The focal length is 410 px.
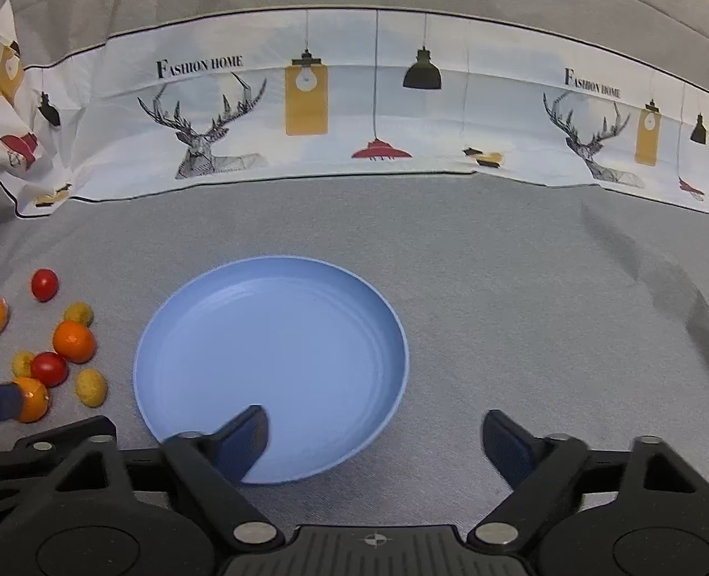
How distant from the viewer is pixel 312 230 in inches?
16.31

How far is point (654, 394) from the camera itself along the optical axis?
0.895ft

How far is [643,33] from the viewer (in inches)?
19.53

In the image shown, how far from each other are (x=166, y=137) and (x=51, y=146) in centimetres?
19.6

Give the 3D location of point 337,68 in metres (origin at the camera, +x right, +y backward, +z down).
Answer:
(-0.028, -0.534, -0.319)

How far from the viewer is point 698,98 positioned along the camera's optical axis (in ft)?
1.813

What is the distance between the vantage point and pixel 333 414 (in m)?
0.262

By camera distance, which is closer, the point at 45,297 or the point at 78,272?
the point at 45,297

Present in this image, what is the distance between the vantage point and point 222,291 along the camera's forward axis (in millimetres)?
338

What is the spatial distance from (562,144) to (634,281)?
1.095 feet

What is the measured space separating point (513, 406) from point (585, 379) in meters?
0.075

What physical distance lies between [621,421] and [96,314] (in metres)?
0.454

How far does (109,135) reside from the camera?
20.64 inches

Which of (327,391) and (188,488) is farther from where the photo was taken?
(327,391)

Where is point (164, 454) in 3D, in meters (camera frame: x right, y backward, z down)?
(-0.044, -0.080, 0.037)

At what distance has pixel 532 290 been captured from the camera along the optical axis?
36.1 centimetres

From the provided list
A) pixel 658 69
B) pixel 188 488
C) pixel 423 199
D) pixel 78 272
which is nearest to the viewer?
pixel 188 488

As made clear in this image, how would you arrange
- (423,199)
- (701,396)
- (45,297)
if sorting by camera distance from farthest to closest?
(423,199) > (45,297) > (701,396)

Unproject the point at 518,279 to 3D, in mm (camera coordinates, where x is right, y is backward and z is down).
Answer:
(156, -370, -9)

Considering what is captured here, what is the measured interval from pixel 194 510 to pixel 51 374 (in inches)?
11.27

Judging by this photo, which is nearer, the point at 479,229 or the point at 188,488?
the point at 188,488

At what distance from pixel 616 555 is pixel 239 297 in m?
0.328

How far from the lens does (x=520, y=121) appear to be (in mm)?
586
